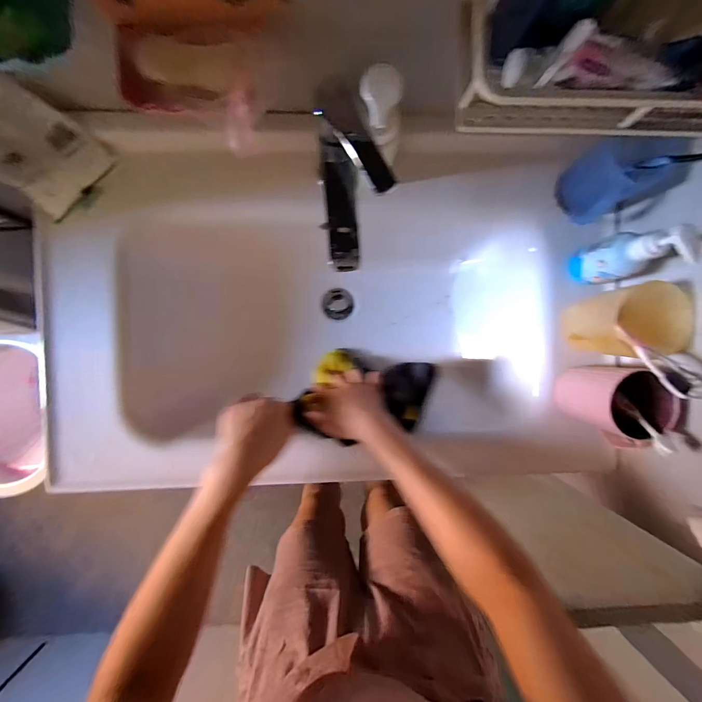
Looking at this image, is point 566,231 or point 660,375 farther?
point 566,231

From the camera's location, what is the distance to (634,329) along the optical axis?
40.7 cm

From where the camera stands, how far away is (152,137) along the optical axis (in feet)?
1.437

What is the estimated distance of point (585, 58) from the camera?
0.233m

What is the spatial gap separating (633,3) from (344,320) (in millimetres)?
470

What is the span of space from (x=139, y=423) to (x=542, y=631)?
0.535 metres

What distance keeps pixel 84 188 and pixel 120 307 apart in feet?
0.524

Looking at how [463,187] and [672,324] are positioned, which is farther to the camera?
[463,187]

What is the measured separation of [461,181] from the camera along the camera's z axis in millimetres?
495

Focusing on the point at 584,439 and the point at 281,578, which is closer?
the point at 584,439

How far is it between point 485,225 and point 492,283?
91mm

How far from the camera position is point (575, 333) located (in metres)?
0.417

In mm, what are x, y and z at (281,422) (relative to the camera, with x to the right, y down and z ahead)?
(-93, 96, 425)

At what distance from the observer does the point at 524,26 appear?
25.0cm

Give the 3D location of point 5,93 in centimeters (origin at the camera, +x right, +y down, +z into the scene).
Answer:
(-37.9, -28.3, 35.0)

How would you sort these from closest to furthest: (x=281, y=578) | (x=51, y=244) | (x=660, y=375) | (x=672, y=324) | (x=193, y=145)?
(x=660, y=375) < (x=672, y=324) < (x=51, y=244) < (x=193, y=145) < (x=281, y=578)

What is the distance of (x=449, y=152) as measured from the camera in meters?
0.487

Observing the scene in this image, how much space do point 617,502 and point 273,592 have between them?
0.552 metres

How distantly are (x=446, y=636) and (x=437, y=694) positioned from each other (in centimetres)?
9.1

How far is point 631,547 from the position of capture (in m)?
0.452

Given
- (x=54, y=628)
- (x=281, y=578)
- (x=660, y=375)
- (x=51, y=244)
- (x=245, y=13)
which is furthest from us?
(x=54, y=628)

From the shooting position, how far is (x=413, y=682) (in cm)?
34.6

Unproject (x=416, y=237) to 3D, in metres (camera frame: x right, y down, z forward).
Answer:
(0.112, -0.196, 0.548)
